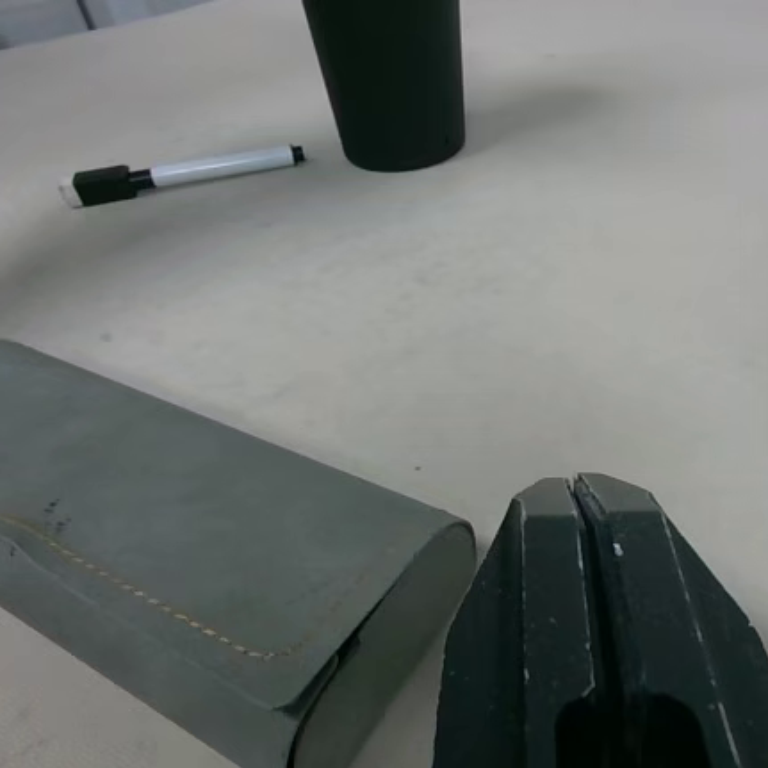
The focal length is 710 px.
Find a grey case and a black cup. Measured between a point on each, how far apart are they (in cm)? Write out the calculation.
Grey case: pixel (179, 551), depth ≈ 11.9 cm
Black cup: pixel (387, 81), depth ≈ 26.7 cm
Offset in the image plane ≈ 15.4 cm
Depth offset = 26.7 − 11.9 = 14.8 cm
Total distance = √(offset in the image plane² + depth offset²) = √(15.4² + 14.8²) = 21.4 cm
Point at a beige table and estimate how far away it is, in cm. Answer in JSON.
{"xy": [678, 303], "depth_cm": 20.7}
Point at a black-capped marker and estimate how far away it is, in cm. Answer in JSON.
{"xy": [179, 173], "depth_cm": 29.7}
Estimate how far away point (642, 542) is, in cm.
7.4
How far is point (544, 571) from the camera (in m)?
0.071
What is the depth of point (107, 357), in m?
0.210
